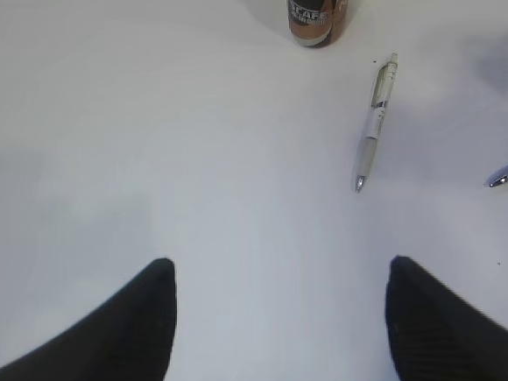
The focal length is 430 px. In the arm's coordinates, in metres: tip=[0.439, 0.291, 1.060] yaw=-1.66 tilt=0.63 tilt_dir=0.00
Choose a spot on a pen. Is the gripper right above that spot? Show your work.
Pen: at (377, 123)
Where the gripper would land: (295, 288)
Gap right in the image ≈ 0.080 m
Gap up in the image ≈ 0.154 m
Image right, in the arm's axes = (cos(yaw), sin(yaw)) = (cos(-1.66), sin(-1.66)) = (-0.089, -0.996)
Image up, in the arm's axes = (-sin(yaw), cos(yaw)) = (0.996, -0.089)
Move = gap right × image right + gap up × image up = 0.080 × (-0.089, -0.996) + 0.154 × (0.996, -0.089) = (0.146, -0.093) m
Target = tip + move = (0.439, 0.291) + (0.146, -0.093) = (0.585, 0.198) m
Distance to move = √(0.146² + (-0.093)²) = 0.173 m
Lined up (within 0.02 m)? 0.173 ≥ 0.02, so no
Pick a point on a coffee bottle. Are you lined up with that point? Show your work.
Coffee bottle: at (316, 15)
Where the gripper would land: (295, 288)
Gap right in the image ≈ 0.021 m
Gap up in the image ≈ 0.239 m
Image right, in the arm's axes = (cos(yaw), sin(yaw)) = (cos(-1.66), sin(-1.66)) = (-0.089, -0.996)
Image up, in the arm's axes = (-sin(yaw), cos(yaw)) = (0.996, -0.089)
Move = gap right × image right + gap up × image up = 0.021 × (-0.089, -0.996) + 0.239 × (0.996, -0.089) = (0.236, -0.042) m
Target = tip + move = (0.439, 0.291) + (0.236, -0.042) = (0.675, 0.249) m
Distance to move = √(0.236² + (-0.042)²) = 0.240 m
Lined up (within 0.02 m)? 0.240 ≥ 0.02, so no
